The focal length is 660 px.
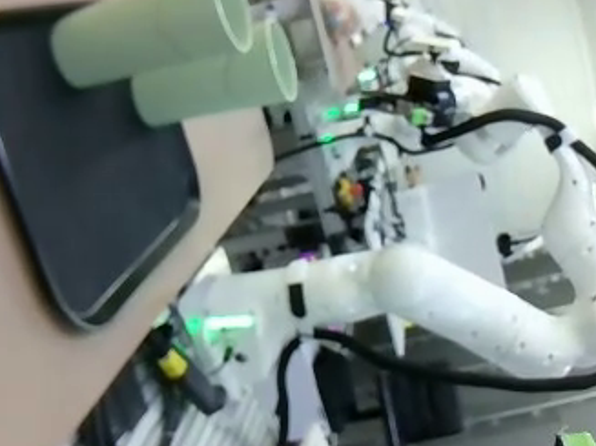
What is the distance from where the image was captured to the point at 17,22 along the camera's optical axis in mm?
491

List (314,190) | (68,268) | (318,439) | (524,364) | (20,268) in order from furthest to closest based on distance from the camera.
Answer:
(314,190), (318,439), (524,364), (68,268), (20,268)

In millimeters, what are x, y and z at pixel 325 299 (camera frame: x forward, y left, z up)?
(1051, -43, -121)

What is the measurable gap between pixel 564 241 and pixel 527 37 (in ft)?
12.85

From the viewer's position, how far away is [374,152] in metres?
2.75

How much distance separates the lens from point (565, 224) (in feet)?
3.35

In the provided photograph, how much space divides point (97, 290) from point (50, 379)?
0.344 feet

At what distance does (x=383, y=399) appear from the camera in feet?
12.41

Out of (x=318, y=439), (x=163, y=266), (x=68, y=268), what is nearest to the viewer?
(x=68, y=268)

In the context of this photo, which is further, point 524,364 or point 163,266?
point 524,364

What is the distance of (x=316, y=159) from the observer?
248.7 centimetres

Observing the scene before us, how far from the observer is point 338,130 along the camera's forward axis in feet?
8.68

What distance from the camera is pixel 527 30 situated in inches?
176.34

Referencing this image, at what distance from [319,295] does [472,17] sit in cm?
397.6

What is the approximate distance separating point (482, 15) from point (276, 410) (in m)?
3.90

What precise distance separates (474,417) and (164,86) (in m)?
3.63

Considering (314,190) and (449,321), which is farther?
(314,190)

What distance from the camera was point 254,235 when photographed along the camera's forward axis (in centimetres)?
278.8

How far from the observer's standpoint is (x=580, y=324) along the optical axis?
0.95 metres

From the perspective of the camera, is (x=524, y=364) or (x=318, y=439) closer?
(x=524, y=364)

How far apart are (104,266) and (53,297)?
0.308 feet

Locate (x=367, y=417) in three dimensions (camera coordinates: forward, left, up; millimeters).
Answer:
(3634, -383, -1094)

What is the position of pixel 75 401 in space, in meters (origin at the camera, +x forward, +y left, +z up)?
(0.480, 0.170, -0.136)
